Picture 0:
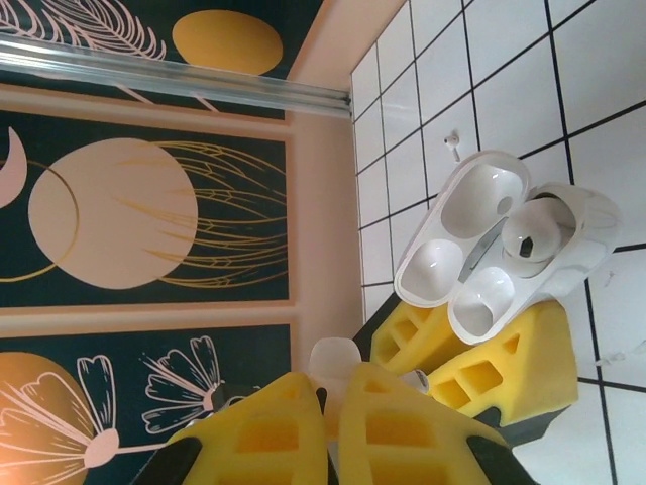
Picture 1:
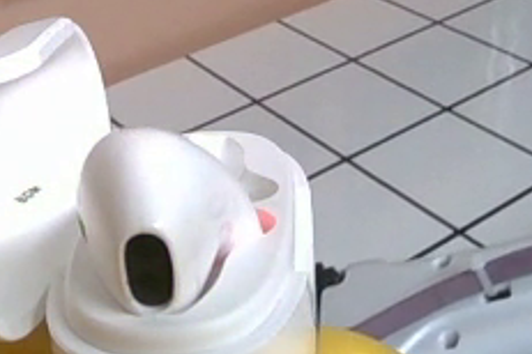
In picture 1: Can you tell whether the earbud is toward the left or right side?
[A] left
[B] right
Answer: [A] left
